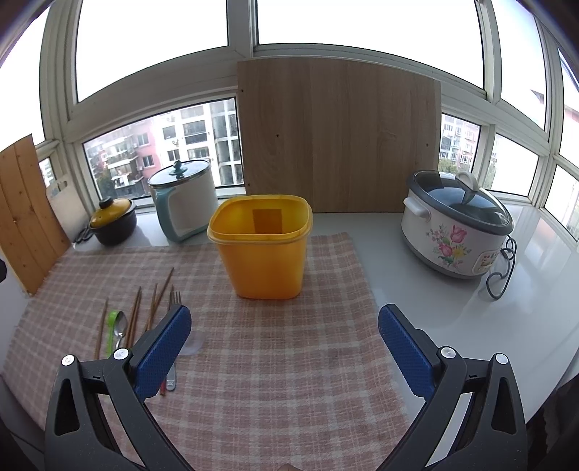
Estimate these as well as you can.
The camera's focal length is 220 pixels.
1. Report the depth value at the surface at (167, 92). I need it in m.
Close to 0.434 meters.
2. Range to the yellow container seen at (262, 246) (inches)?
Looks like 11.0 inches.
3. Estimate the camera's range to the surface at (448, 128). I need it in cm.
Approximately 56.3 centimeters.
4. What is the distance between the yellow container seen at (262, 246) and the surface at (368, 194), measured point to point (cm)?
Estimated: 39.9 centimeters.
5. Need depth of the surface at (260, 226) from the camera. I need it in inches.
15.4 inches or so.
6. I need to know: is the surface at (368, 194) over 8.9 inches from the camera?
yes
